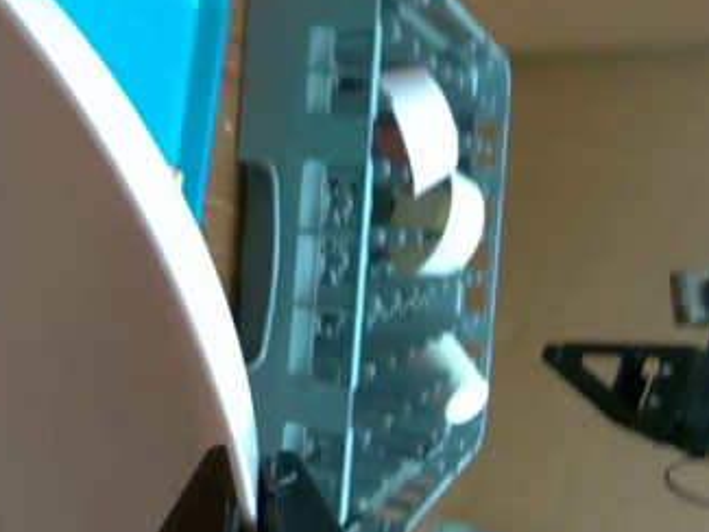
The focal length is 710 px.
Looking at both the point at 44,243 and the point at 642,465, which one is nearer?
the point at 44,243

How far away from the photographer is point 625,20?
3.343ft

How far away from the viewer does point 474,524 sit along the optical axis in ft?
3.824

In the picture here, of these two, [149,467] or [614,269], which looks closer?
[149,467]

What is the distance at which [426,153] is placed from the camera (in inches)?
23.21

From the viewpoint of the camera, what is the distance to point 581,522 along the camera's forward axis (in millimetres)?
1110

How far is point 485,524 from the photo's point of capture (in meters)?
1.159

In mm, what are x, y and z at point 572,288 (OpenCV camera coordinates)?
(327, 33, 1143)

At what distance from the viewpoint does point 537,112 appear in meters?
1.183

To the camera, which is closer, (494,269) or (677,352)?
(677,352)

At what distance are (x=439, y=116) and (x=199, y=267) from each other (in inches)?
21.26

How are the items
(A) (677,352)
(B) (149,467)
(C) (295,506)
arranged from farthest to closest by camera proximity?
1. (A) (677,352)
2. (B) (149,467)
3. (C) (295,506)

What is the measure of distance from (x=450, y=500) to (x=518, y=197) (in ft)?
1.631

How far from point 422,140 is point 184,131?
0.214 metres

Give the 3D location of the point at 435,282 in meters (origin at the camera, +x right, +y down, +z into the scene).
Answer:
(0.084, 0.017, 0.787)

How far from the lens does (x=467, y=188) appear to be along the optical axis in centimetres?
68.5

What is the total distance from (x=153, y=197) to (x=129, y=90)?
0.350 m

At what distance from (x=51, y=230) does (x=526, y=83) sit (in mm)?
1189

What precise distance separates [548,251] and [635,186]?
15.7cm

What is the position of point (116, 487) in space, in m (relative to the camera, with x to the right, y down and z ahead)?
(-0.034, 0.032, 0.100)

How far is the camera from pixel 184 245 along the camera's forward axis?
7.3 centimetres

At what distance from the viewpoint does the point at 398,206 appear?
0.678m

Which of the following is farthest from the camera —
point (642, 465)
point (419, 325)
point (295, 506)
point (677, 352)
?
point (642, 465)
